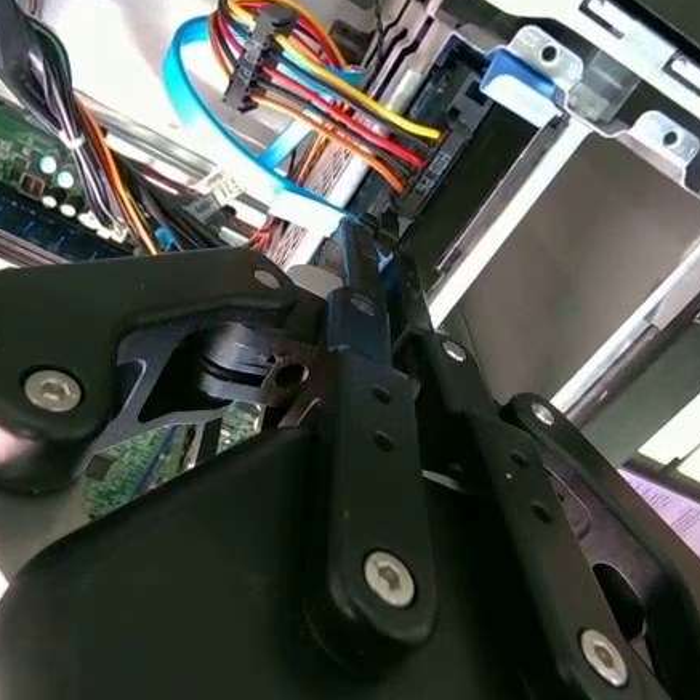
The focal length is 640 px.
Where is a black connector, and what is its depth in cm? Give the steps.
Location: (277, 20)
Opposite edges: (234, 108), (282, 7)
Apparent size = √((282 - 234)² + (108 - 7)²) = 112 px
Physical size ≈ 2.5 cm
Depth = focal length · physical size / apparent size = 640 · 2.5 / 112 = 14.3 cm
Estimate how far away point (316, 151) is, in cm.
23.3
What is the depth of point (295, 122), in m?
0.24
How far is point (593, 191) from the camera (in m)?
0.24
